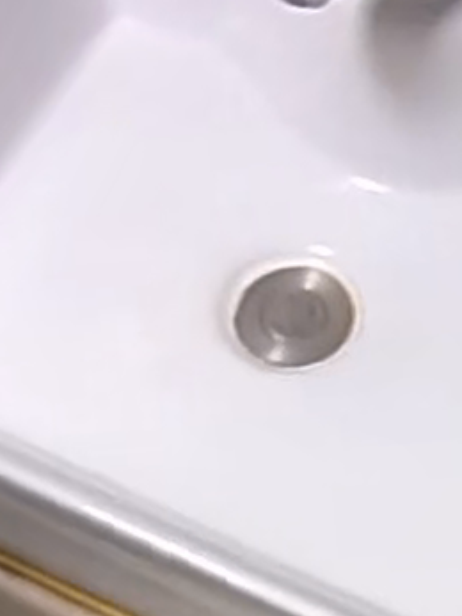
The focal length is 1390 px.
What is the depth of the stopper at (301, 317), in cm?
72.5
